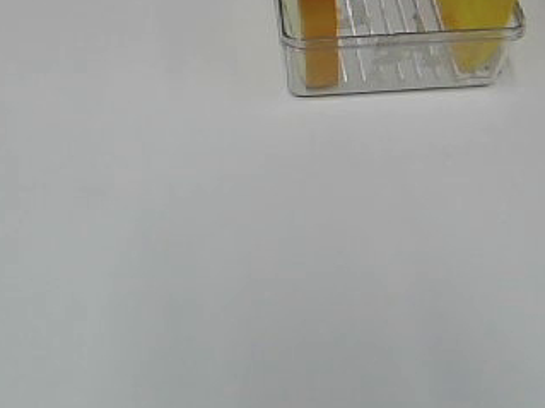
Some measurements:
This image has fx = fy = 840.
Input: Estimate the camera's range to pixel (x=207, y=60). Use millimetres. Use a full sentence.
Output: From the viewpoint of this photo, pixel (x=207, y=60) is 498 millimeters away.
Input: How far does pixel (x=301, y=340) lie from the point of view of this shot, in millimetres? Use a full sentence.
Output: The distance from the camera to pixel (x=301, y=340) is 396 millimeters.
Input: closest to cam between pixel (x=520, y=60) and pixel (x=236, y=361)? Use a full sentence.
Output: For pixel (x=520, y=60) versus pixel (x=236, y=361), closer to the camera is pixel (x=236, y=361).
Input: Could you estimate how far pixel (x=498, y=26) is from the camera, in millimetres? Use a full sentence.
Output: The camera sees pixel (x=498, y=26) at a depth of 465 millimeters.
